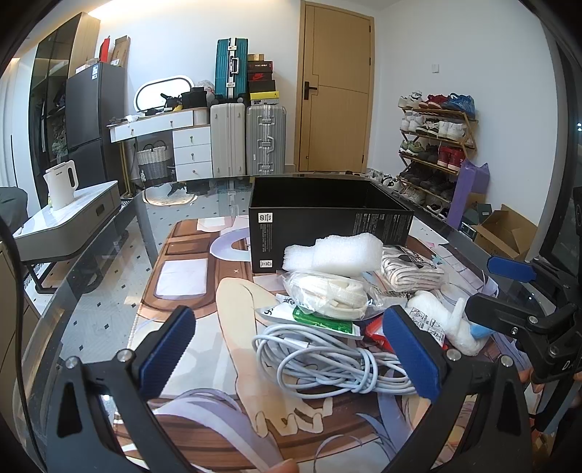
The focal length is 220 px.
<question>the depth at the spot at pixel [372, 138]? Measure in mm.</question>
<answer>approx. 2412 millimeters</answer>
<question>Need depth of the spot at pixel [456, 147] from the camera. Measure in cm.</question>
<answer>approx. 113.6 centimeters</answer>
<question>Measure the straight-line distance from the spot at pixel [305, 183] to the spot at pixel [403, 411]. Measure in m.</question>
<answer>approx. 0.288 meters</answer>
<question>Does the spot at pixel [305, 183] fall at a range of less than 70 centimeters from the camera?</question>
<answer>yes</answer>
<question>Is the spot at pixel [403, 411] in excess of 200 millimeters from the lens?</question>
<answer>no</answer>
